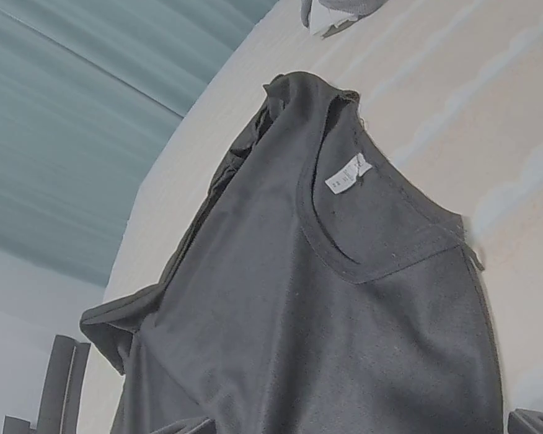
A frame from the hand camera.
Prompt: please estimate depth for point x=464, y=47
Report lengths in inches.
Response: 7.1 in

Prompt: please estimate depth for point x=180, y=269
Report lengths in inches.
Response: 16.4 in

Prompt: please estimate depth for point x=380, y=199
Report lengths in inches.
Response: 7.1 in

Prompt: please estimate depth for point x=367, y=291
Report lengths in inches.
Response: 6.1 in

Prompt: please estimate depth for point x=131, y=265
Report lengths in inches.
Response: 31.9 in

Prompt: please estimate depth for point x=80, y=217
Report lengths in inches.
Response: 80.3 in

